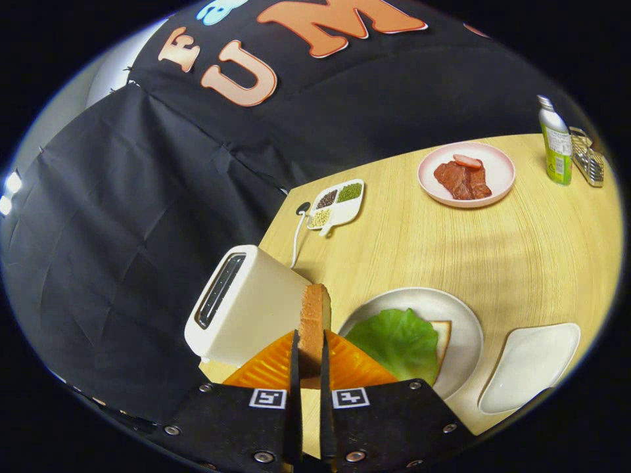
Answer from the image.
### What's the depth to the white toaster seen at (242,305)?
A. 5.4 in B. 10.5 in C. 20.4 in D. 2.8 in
B. 10.5 in

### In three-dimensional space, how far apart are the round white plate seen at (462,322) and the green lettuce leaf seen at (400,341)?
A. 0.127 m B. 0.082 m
B. 0.082 m

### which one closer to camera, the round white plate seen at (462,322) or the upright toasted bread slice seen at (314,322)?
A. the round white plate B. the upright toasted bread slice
B. the upright toasted bread slice

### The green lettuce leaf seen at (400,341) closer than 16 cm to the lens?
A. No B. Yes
A. No

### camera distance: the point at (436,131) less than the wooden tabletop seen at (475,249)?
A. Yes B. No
B. No

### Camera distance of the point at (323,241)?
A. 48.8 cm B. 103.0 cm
A. 48.8 cm

